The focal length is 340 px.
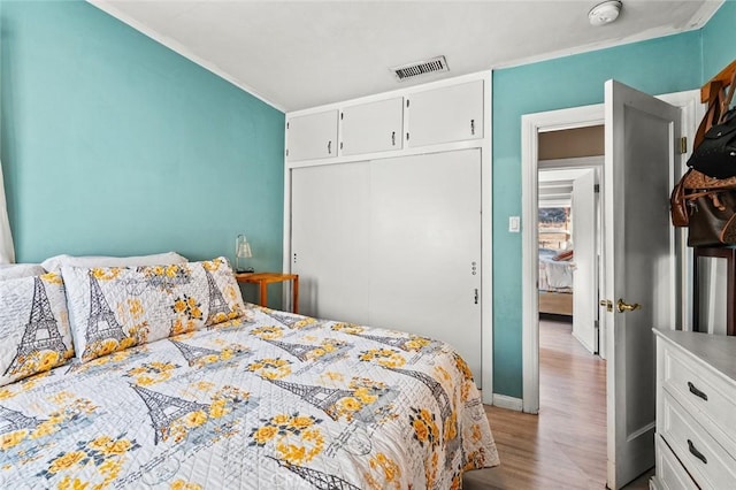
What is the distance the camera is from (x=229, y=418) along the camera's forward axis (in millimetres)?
1002

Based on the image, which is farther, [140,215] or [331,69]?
[331,69]

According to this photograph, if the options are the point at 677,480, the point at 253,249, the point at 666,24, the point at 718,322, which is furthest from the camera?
the point at 253,249

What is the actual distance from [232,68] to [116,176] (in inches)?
49.1

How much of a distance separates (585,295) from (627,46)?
2753mm

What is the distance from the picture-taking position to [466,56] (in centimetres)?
248

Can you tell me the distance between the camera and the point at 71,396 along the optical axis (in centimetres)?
113

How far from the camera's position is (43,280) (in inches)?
57.5

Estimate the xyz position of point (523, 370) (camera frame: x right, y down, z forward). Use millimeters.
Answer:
(1141, 922, 2506)

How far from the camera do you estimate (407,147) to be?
295 centimetres

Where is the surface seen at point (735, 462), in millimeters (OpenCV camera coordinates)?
(1174, 696, 1093)

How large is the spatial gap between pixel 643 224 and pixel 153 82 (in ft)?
10.1

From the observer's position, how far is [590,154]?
3678 mm

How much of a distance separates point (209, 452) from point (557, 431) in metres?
2.24

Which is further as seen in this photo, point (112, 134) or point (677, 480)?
point (112, 134)

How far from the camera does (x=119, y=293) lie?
1.59 metres

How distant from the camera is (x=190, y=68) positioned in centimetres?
253

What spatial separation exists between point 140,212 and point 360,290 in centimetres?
183

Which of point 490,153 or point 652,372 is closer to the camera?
point 652,372

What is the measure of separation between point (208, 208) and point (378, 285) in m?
1.56

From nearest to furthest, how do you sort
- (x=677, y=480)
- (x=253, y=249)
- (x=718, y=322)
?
(x=677, y=480)
(x=718, y=322)
(x=253, y=249)

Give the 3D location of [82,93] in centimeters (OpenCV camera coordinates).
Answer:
(-161, -85, 192)

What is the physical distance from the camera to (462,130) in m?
2.73
